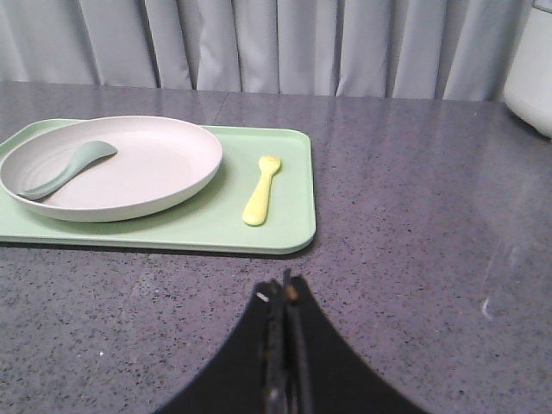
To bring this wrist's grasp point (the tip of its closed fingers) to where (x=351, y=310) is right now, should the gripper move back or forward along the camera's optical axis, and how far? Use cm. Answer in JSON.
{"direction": "forward", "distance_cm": 20.3}

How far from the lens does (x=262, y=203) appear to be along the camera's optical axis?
430mm

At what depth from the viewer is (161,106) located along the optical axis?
0.697 m

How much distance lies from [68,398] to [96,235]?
161mm

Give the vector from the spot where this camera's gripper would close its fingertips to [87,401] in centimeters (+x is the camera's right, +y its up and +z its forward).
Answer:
(-11.3, -8.9, 13.7)

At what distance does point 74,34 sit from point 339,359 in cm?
81.5

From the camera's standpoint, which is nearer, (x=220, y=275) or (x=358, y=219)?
(x=220, y=275)

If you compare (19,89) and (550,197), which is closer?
(550,197)

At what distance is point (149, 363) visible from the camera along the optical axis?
277 mm

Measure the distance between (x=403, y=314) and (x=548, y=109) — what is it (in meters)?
0.414

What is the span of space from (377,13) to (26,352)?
657 millimetres

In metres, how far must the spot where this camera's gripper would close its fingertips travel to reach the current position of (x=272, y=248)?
0.244

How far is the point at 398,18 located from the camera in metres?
0.698

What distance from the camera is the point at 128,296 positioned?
32.7cm

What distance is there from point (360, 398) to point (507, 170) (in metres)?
0.540

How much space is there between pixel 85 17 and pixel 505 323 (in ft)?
2.434

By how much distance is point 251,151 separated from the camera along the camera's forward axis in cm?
55.1

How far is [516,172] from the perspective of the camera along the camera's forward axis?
52.3 cm

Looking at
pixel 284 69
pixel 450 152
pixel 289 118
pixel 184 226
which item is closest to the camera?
pixel 184 226

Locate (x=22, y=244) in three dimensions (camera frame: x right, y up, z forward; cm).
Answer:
(-22.2, -4.2, 38.0)

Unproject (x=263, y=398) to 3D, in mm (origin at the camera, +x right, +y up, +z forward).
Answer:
(-1, -30, 64)

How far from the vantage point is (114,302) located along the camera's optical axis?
1.053 feet

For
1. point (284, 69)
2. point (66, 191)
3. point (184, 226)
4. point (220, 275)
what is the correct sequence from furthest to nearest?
1. point (284, 69)
2. point (66, 191)
3. point (184, 226)
4. point (220, 275)

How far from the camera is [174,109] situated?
2.251ft

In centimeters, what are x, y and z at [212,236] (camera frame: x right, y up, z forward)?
(-5.6, -3.6, 39.0)

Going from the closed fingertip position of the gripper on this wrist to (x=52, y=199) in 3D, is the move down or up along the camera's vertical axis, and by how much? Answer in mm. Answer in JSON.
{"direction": "up", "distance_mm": 29}
